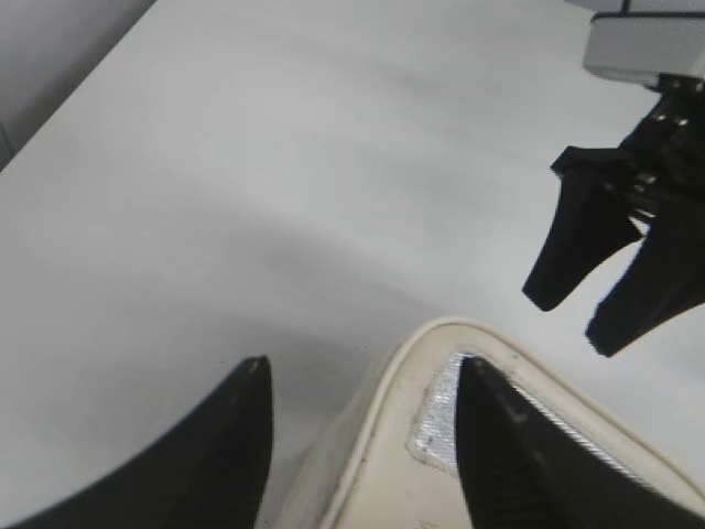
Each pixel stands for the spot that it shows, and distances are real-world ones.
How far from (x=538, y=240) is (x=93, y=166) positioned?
35.6 centimetres

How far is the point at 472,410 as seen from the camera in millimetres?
105

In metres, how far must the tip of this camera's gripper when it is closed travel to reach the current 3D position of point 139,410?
0.240

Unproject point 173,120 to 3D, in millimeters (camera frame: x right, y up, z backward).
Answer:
(-149, 105, -452)

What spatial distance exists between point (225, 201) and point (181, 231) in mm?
43

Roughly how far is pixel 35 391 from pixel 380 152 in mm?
312

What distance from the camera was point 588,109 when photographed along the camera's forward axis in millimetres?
577

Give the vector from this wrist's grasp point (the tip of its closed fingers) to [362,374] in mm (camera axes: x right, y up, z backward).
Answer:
(5, -52, -234)

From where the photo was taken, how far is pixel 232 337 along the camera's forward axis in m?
0.352

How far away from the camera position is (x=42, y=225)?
372 millimetres

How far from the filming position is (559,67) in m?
0.613

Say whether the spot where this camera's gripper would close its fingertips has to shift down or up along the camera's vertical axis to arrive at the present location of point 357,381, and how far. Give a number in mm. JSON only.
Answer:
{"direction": "down", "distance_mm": 56}

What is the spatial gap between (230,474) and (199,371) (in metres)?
0.263

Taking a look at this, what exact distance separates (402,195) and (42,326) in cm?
27.7

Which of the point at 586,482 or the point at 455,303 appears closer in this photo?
the point at 586,482

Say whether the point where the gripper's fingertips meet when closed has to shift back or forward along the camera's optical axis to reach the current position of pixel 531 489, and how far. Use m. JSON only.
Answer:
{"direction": "back", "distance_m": 0.045}

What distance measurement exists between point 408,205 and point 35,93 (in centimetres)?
33.9

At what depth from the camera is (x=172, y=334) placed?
0.345m

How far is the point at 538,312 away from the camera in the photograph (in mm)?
412

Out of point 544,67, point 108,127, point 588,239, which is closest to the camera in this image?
point 588,239

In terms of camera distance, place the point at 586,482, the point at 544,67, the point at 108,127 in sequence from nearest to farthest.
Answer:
the point at 586,482
the point at 108,127
the point at 544,67

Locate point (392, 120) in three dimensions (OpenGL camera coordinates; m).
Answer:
(0.038, 0.118, -0.507)

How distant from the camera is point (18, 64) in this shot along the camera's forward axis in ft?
1.458

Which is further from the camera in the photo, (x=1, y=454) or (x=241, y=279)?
(x=241, y=279)

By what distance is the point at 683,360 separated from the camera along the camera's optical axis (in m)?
0.411

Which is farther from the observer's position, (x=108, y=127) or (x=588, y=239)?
(x=108, y=127)

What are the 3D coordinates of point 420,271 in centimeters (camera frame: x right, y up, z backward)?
(5.2, -1.9, -41.2)
